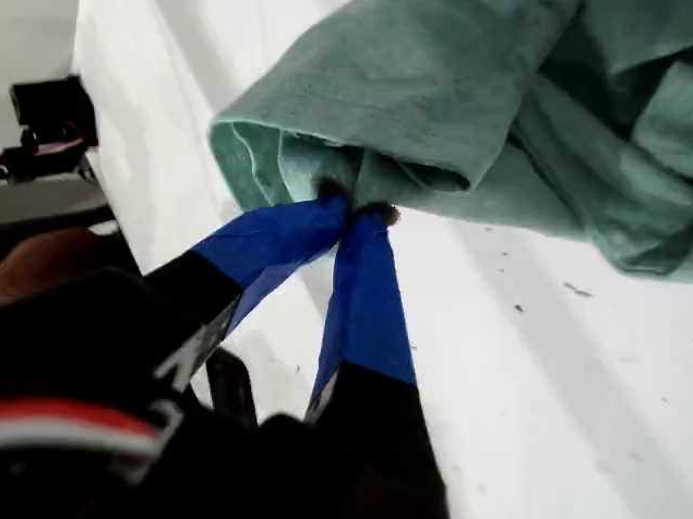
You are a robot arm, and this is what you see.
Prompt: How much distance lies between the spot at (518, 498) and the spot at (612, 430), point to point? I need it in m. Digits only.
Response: 0.092

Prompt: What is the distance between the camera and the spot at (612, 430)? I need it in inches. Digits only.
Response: 9.8

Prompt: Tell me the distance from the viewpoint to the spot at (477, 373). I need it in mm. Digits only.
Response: 304

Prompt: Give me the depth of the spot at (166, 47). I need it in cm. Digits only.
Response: 49.1

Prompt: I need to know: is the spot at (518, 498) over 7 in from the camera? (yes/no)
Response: yes

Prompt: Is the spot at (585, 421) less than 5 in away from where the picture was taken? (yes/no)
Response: no

